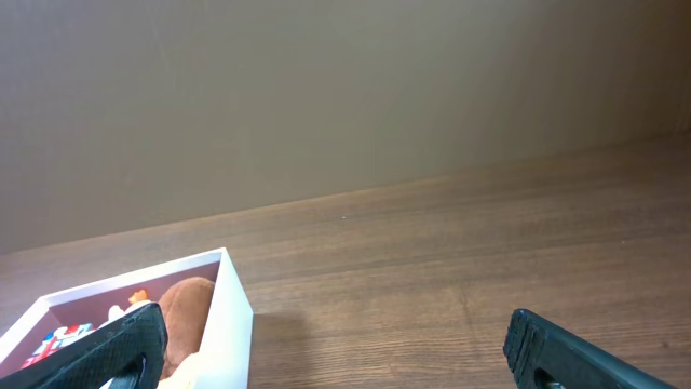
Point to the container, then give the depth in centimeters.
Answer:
[233, 313], 32.5 centimeters

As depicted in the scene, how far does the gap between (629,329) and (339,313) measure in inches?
9.91

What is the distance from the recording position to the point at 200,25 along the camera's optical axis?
1.721ft

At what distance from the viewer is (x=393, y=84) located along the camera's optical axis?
553 millimetres

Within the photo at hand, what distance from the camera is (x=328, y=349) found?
0.328m

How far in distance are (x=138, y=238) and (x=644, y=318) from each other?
73.3 centimetres

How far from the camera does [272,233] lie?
0.556 m

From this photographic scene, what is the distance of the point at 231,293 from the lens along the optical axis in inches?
13.08

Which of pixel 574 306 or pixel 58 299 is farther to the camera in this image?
pixel 58 299

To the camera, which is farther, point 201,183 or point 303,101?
point 201,183

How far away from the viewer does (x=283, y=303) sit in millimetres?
401

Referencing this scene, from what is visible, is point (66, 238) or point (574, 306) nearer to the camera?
point (574, 306)

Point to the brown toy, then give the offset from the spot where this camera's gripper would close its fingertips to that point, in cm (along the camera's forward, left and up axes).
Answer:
(190, 308), offset (20.1, 12.9, -6.3)

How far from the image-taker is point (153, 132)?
0.603m

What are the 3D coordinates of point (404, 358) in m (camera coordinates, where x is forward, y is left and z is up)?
(0.303, -0.054, -0.143)

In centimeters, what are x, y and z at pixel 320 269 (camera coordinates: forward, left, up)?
(44.5, 2.8, -9.6)

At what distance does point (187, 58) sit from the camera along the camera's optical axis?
547 millimetres

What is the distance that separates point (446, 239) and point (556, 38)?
35.0cm

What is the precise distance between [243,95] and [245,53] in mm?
65
